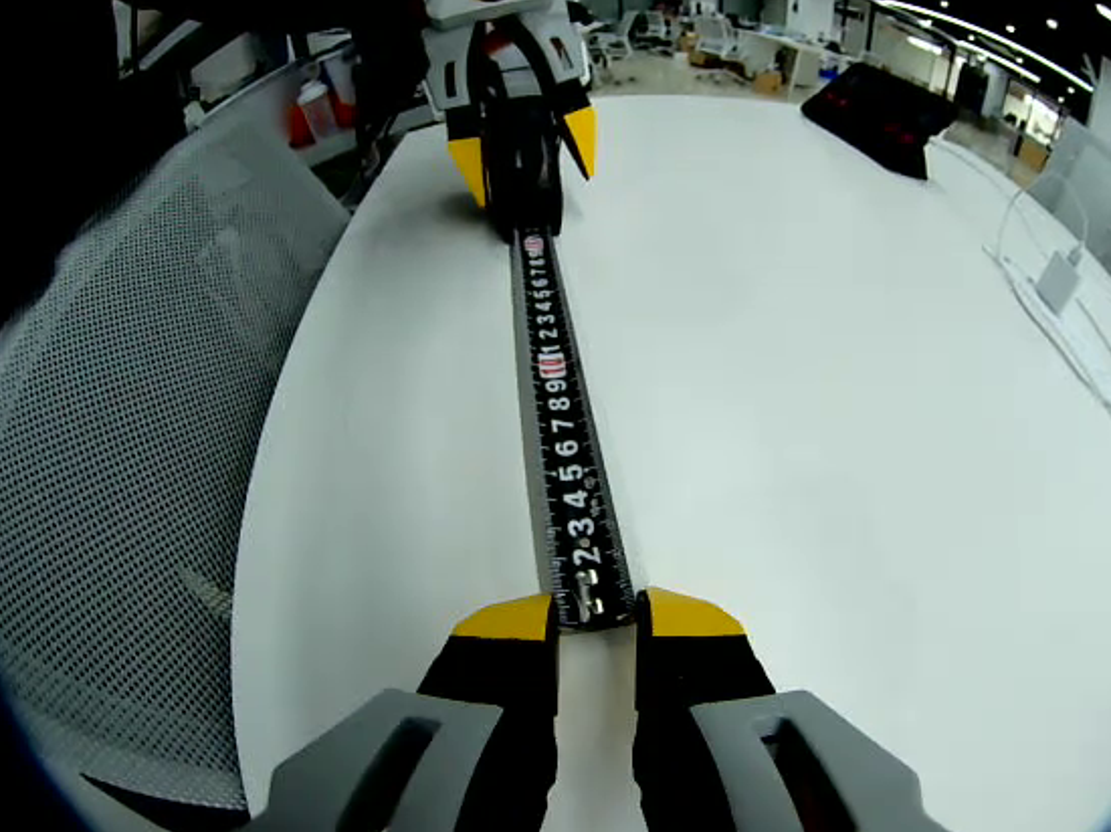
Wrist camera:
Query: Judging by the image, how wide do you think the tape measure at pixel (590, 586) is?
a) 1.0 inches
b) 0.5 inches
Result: a
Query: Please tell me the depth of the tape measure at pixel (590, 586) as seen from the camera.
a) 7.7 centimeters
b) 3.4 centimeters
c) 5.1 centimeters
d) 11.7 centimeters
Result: d
